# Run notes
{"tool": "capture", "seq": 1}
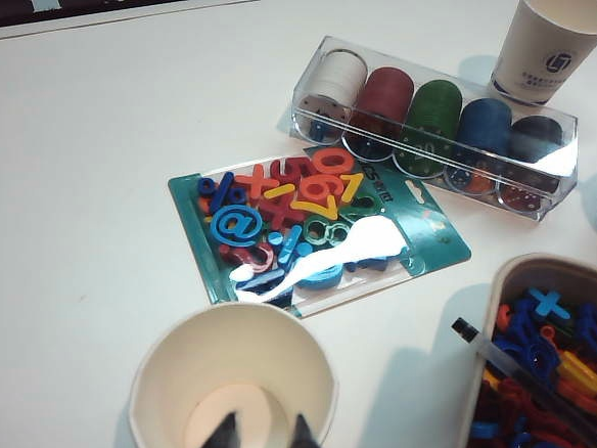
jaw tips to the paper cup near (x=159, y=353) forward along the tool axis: 71 mm
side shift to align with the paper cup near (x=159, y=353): left 49 mm
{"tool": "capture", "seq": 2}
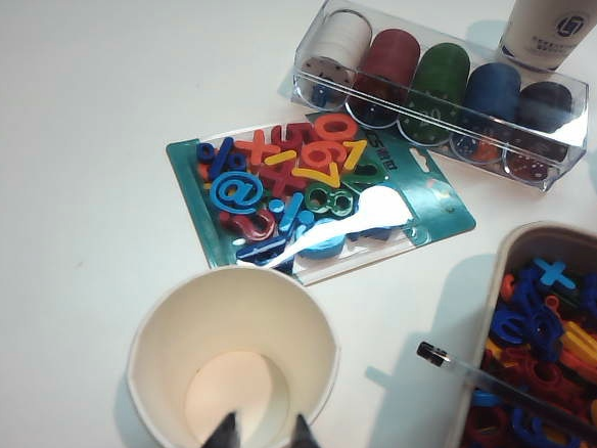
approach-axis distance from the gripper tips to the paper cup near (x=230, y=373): 116 mm
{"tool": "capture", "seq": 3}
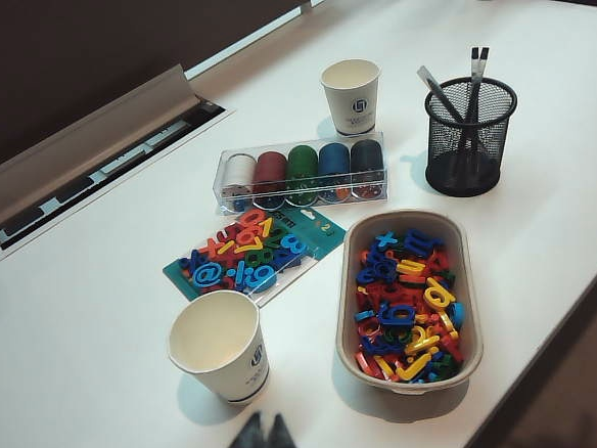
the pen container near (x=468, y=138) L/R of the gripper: right
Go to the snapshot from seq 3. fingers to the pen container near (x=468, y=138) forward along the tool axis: 404 mm
